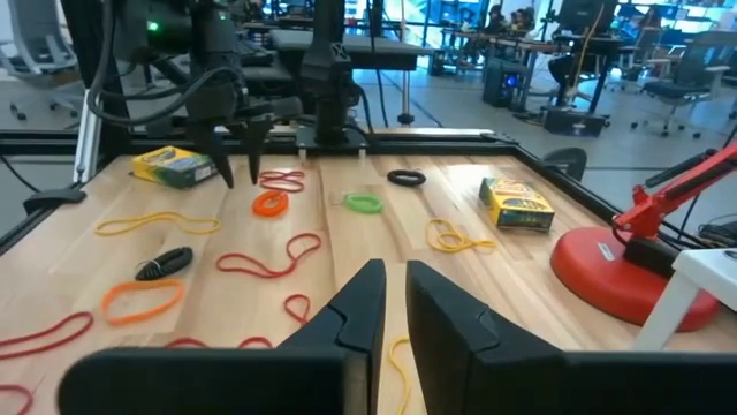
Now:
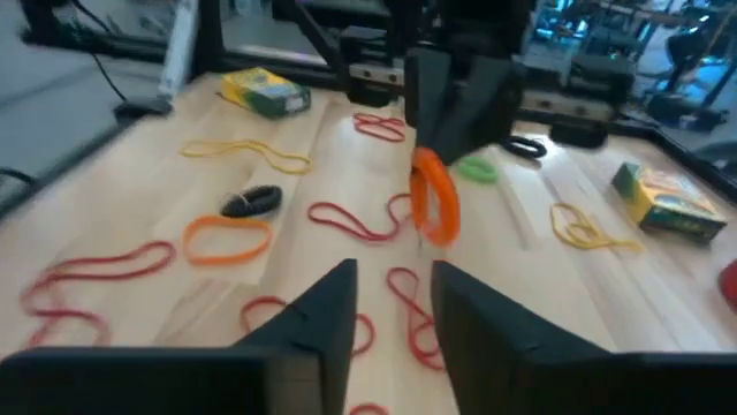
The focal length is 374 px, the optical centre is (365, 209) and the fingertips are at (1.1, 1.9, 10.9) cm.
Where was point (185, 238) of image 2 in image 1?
[104, 305]
